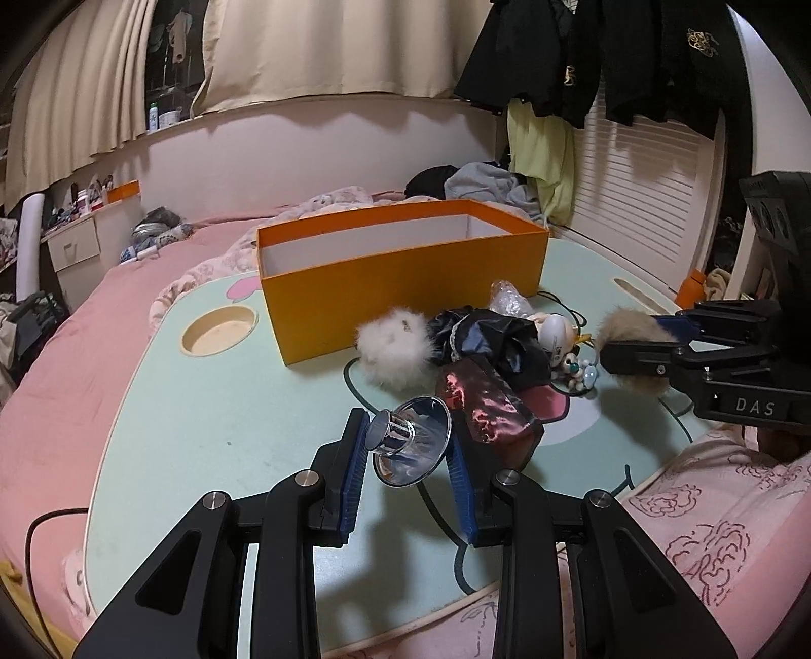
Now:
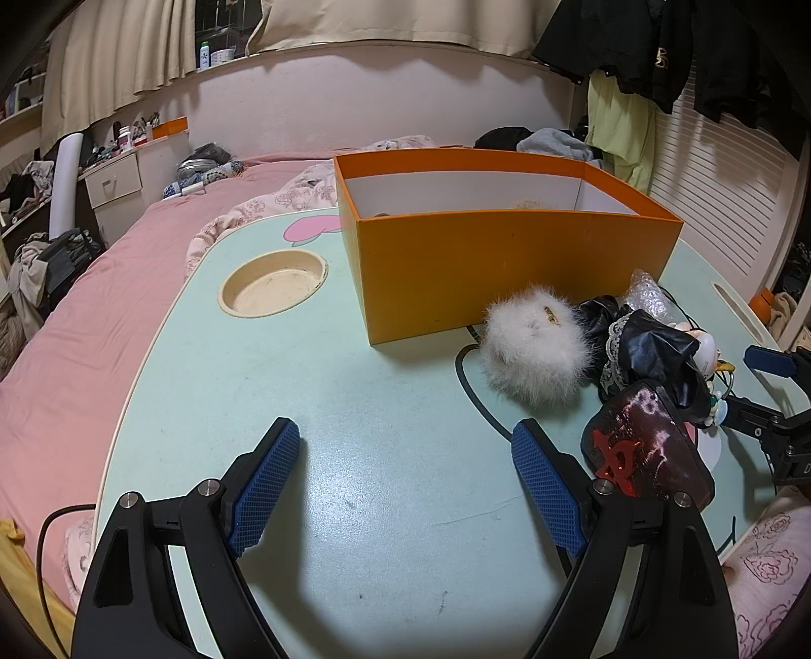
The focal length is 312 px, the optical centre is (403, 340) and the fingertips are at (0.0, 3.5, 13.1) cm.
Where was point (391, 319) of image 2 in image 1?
[298, 346]
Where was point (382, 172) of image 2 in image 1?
[294, 238]
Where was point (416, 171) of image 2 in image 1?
[321, 233]
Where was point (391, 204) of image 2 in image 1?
[304, 262]
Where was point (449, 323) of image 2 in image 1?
[340, 344]
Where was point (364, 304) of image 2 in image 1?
[275, 337]
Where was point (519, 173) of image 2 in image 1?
[407, 222]
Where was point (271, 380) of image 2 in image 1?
[218, 397]
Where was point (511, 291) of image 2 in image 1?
[376, 314]
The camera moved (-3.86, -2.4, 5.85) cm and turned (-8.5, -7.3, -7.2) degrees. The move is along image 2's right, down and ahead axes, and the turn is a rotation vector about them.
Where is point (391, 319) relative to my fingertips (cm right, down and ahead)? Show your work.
Same point in image 1: (298, 346)
Lens distortion: too large to triangulate
Depth ≈ 14.6 cm
Right of the camera = (x − centre x) × depth ÷ focal length = (391 − 403) × 14.6 ÷ 312 = -0.6 cm
Down from the camera = (y − centre y) × depth ÷ focal length = (319 − 340) × 14.6 ÷ 312 = -1.0 cm
From the fingertips = (right, down, depth) − fingertips = (-0.6, -1.0, 14.6) − (0.0, 3.5, 13.1) = (-0.6, -4.5, 1.5) cm
Between the fingers? no
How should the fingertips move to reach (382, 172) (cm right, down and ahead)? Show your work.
Same point in image 1: (294, 238)
Lens distortion: too large to triangulate
Depth ≈ 20.7 cm
Right of the camera ≈ -1.5 cm
Down from the camera ≈ -12.4 cm
From the fingertips = (right, down, depth) − fingertips = (-1.5, -12.4, 20.7) − (0.0, 3.5, 13.1) = (-1.5, -15.9, 7.6) cm
Between the fingers? no
